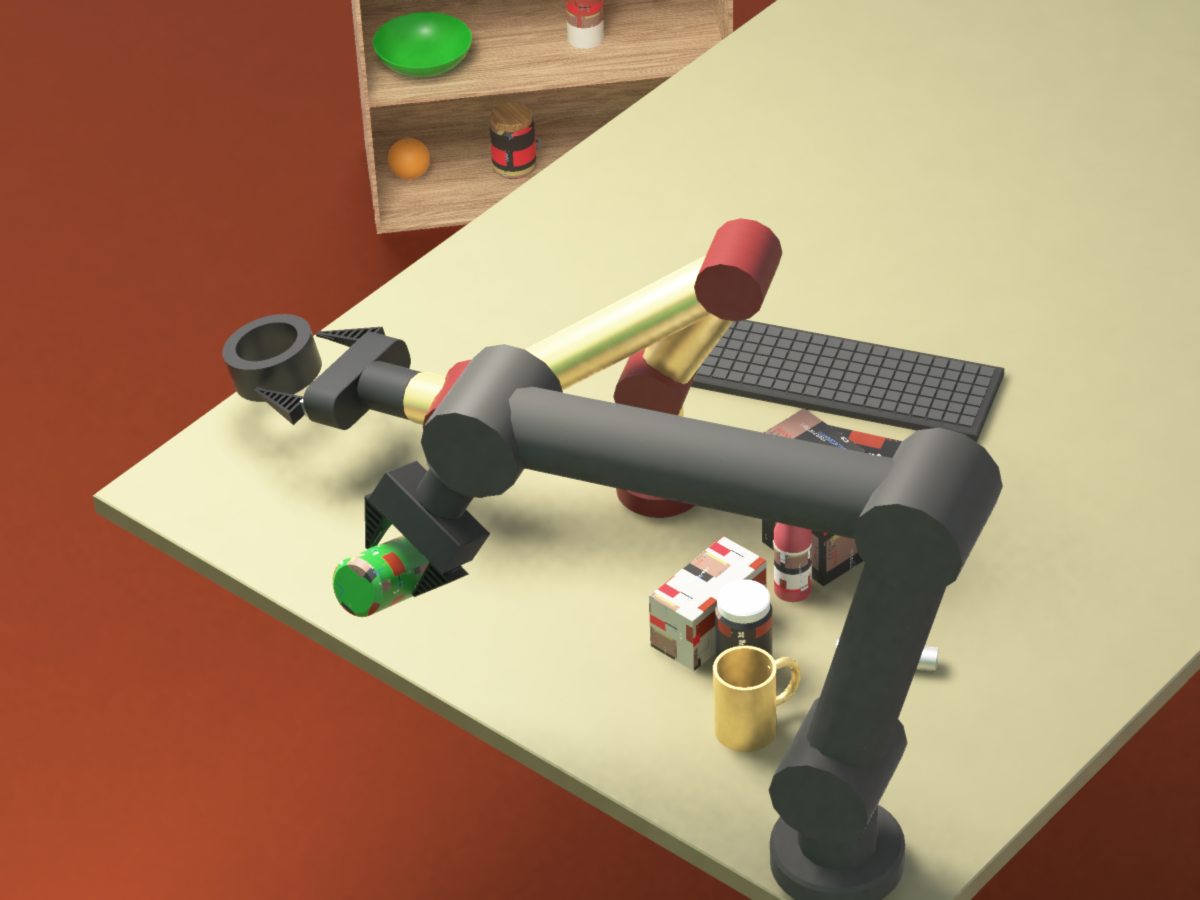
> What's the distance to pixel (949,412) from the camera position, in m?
The camera is 4.20 metres from pixel (949,412).
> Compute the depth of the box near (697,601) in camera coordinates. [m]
It's 3.87 metres away.
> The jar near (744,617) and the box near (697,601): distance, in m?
I'd say 0.08 metres.
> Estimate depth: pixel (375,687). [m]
Approximately 5.09 metres.
